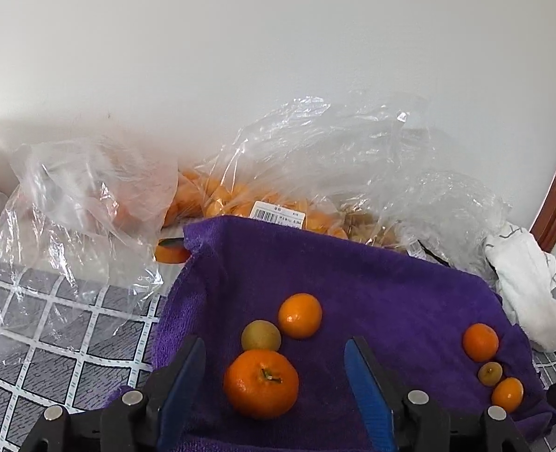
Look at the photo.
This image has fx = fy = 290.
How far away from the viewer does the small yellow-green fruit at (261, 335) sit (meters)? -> Maybe 0.171 m.
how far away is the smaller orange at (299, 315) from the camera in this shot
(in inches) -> Looks like 7.6 in.
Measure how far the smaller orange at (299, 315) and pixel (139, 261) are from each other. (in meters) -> roughly 0.122 m
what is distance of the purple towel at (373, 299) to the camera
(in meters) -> About 0.265 m from the camera.
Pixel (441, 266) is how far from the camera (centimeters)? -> About 29.5 cm.
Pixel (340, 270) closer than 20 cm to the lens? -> No
